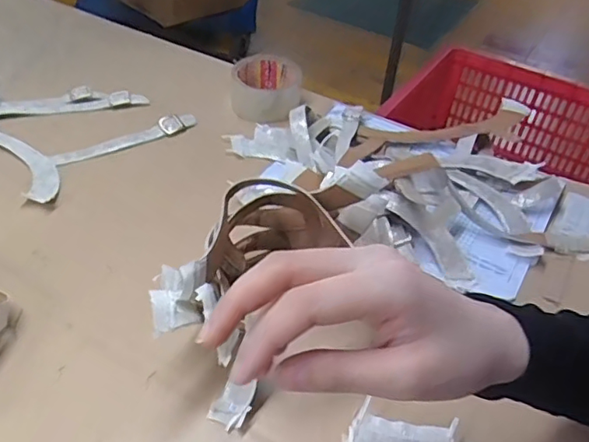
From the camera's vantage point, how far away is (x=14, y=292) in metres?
0.501

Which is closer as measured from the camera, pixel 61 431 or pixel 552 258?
pixel 61 431

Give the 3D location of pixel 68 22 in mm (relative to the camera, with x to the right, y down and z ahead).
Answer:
(-365, -320, 909)

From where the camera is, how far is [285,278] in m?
0.240

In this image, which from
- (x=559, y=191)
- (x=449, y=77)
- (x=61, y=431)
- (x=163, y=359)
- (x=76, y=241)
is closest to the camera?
(x=61, y=431)

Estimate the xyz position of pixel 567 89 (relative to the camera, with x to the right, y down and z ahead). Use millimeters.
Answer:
(492, -236, 1015)

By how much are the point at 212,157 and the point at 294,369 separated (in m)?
0.473

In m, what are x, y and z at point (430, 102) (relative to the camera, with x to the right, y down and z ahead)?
(0.273, -0.238, 1.130)

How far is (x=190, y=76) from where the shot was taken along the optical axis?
786mm

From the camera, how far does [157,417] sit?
0.425 metres

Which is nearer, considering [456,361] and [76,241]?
[456,361]

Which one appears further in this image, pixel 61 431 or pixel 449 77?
pixel 449 77

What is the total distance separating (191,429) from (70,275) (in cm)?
19.8

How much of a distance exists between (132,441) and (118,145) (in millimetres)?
362

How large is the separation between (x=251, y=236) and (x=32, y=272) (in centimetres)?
20.5

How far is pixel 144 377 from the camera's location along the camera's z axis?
0.449 m

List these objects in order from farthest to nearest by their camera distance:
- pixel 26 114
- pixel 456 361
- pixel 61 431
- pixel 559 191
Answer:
pixel 26 114 → pixel 559 191 → pixel 61 431 → pixel 456 361

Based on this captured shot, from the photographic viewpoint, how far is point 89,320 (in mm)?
485

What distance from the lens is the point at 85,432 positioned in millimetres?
413

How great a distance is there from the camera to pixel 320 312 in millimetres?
228

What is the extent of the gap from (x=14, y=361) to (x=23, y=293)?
0.071 metres

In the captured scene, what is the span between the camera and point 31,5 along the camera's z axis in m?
0.920

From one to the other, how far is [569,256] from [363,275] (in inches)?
16.46
